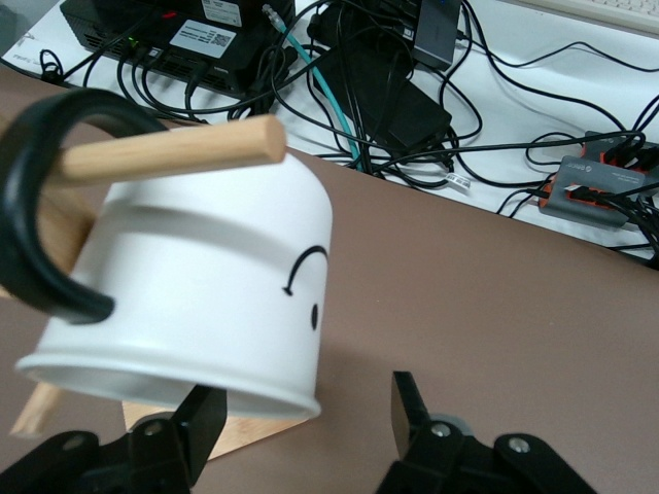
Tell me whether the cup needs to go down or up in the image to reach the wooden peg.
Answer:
up
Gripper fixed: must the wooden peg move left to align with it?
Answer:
No.
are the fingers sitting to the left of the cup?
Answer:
No.
